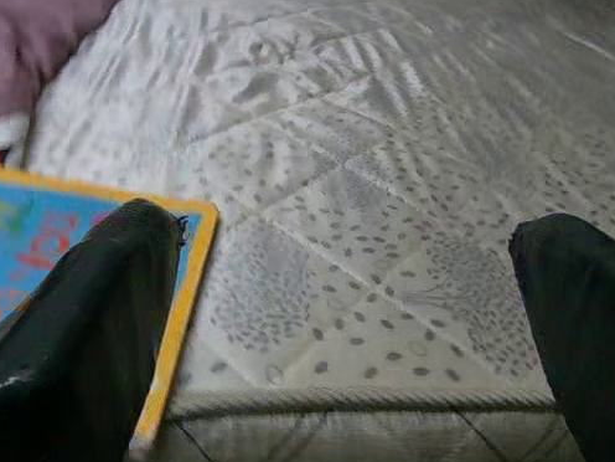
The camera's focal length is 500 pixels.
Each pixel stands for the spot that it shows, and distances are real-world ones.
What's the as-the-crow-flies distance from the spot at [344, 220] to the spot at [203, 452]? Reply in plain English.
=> A straight line from the spot at [344, 220] to the spot at [203, 452] would be 18.6 cm long.
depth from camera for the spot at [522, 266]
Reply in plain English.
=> In camera coordinates, the spot at [522, 266] has a depth of 9.9 cm.
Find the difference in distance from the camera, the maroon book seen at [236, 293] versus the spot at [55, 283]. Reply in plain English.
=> I can't see the maroon book here.
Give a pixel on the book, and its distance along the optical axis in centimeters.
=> [24, 273], 27.7 cm
